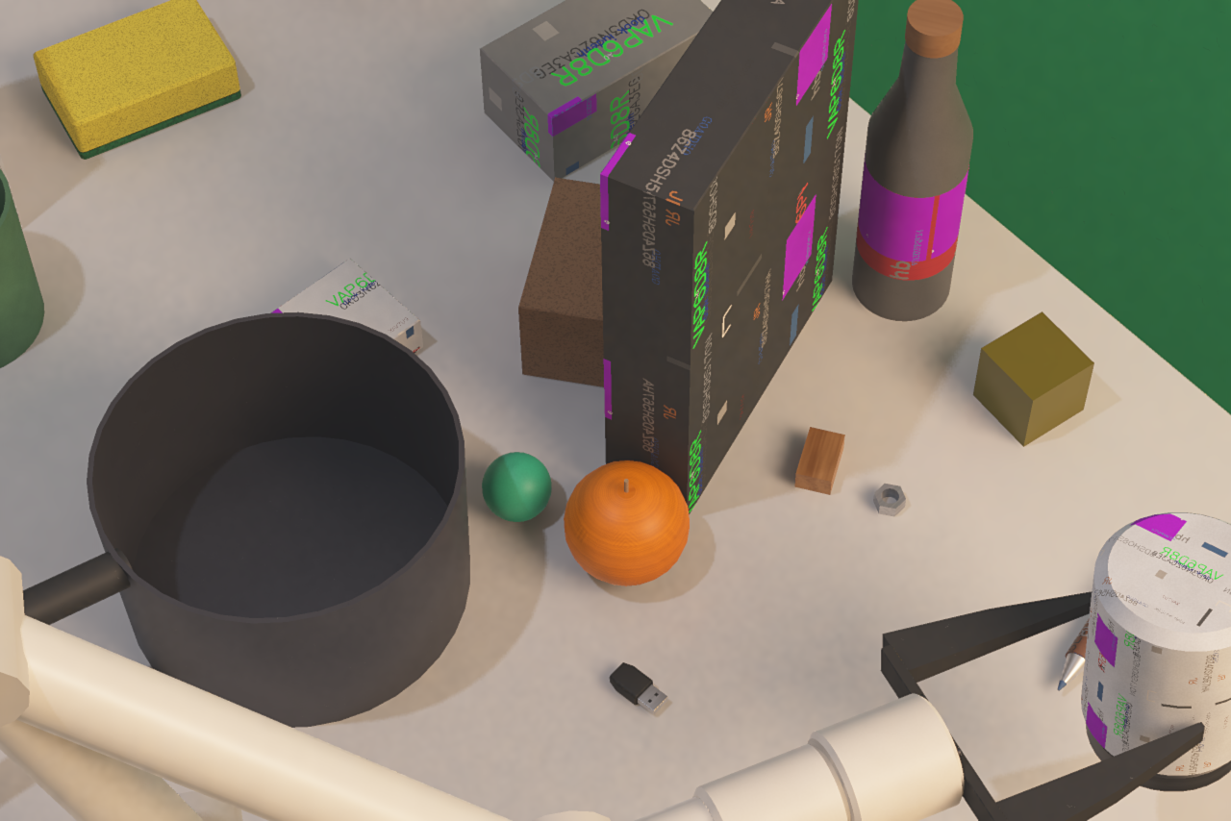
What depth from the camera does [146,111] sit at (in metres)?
1.669

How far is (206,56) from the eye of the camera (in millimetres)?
1678

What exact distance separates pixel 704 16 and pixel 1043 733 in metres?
0.512

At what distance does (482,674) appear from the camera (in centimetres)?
145.3

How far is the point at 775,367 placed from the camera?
5.135 ft

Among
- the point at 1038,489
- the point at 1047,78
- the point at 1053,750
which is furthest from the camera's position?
the point at 1047,78

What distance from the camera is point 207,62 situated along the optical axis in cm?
167.5

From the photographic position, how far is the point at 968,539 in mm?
1502

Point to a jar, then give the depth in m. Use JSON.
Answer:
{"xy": [1162, 644], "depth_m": 1.204}

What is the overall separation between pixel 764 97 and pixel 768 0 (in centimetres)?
6.8

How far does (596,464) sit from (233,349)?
0.222 m

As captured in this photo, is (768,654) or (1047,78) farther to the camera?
(1047,78)

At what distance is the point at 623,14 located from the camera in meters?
1.660

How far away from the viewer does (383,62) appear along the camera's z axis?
172.1 centimetres

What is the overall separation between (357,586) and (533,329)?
0.600ft

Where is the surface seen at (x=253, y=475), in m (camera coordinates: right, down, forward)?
(-0.209, 0.038, 1.527)

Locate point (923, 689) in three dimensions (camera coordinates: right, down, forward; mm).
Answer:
(169, 153, 1445)

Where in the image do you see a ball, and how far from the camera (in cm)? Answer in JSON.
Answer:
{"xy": [516, 486], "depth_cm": 148.2}

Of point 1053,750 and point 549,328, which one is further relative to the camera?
point 549,328
